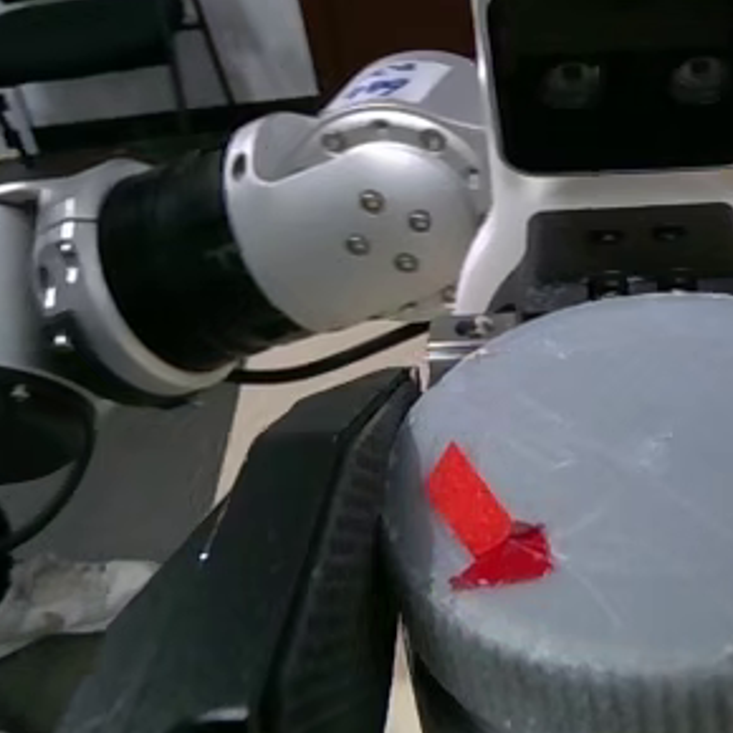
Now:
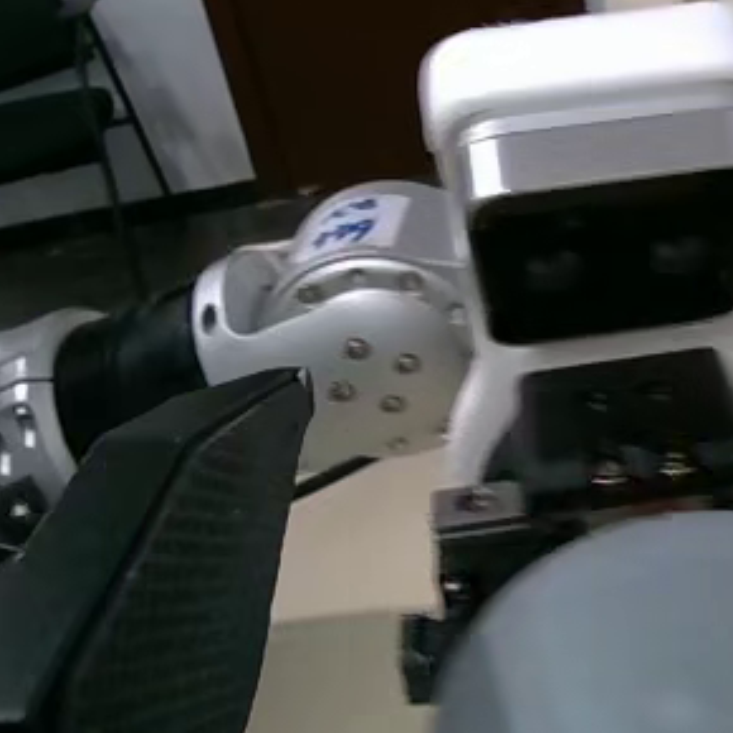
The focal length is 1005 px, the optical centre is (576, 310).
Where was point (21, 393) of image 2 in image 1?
[68, 230]
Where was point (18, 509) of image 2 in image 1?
[59, 340]
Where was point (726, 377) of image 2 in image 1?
out of view
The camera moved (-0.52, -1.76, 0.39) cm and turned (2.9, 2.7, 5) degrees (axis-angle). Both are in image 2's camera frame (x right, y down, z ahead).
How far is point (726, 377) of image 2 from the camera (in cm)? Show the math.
Same point in image 1: out of view, so can't triangulate
Depth ≈ 16.1 cm
